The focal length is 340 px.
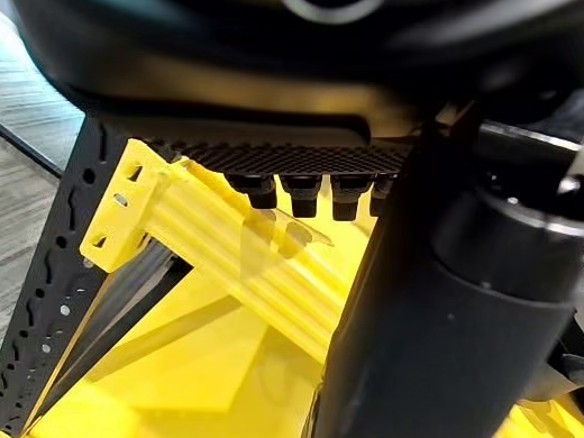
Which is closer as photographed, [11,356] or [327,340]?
[327,340]

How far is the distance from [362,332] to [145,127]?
0.187 ft

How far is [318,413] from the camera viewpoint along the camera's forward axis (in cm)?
8.5

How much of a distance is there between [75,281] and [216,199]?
141 mm

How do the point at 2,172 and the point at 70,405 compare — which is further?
the point at 2,172

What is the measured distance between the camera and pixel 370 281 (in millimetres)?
68

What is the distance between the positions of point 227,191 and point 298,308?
86 millimetres

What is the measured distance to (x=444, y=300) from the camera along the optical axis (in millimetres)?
56

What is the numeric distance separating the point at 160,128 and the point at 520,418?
1.040 ft

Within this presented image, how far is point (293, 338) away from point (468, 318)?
18.6 centimetres

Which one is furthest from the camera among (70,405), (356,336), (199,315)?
(199,315)

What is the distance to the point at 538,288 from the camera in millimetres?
50

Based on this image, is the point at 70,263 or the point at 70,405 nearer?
the point at 70,263

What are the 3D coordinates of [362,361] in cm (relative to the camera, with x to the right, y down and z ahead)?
(1.4, 3.0, 6.7)

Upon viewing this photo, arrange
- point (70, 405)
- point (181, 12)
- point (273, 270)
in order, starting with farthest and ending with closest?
point (70, 405) > point (273, 270) > point (181, 12)

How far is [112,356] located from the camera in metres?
0.49

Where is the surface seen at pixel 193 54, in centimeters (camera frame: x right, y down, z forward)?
(-1.3, -2.2, 5.0)

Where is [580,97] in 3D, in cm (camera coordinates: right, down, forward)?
(4.2, -1.8, 4.7)

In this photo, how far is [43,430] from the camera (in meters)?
0.41

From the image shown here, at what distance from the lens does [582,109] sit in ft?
0.15

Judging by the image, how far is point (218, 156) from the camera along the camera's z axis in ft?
0.27

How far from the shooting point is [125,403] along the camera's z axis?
1.515 feet

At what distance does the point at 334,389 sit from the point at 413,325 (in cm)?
2.8
